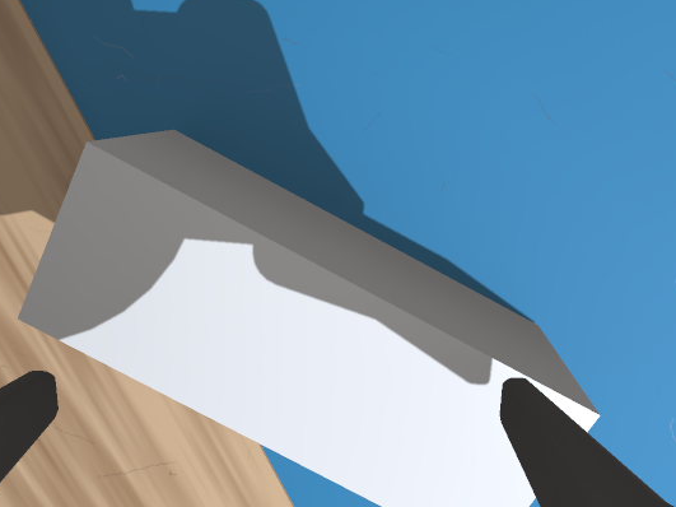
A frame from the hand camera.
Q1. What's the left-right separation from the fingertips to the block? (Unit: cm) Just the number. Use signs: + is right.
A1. +0.1

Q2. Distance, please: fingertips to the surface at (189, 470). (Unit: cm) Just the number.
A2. 8.6

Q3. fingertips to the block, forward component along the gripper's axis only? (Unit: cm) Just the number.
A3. 0.9

